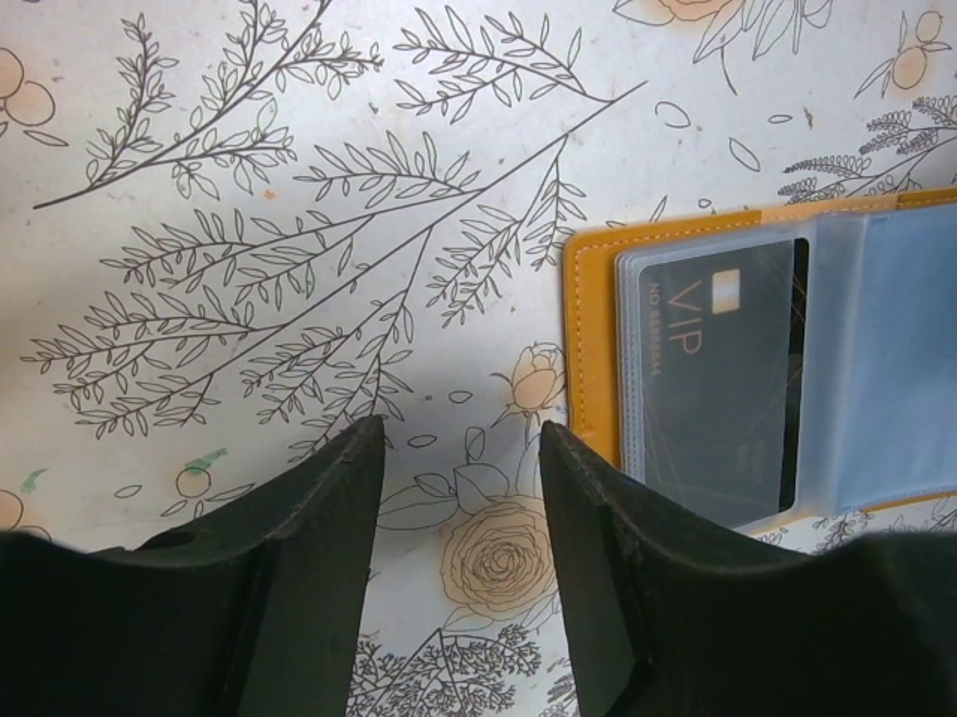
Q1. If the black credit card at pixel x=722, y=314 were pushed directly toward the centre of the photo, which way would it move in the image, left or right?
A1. left

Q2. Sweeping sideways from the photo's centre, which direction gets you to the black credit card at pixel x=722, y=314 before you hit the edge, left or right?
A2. right

